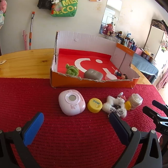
open gripper how much for the pink rounded plastic case at (71, 104) in inches? Answer in JSON.

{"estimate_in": 1.8}

What is the true 3D distance from the yellow round lid at (95, 105) to the white fluffy plush toy at (114, 105) in inches? Answer in JSON.

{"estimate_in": 1.8}

The orange cardboard box at (89, 82) — depth in inches? Answer in JSON.

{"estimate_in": 6.7}

Of the cream jar at (135, 101) and the small figurine at (120, 75), which is a longer way from the camera? Answer in JSON.

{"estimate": "small figurine"}

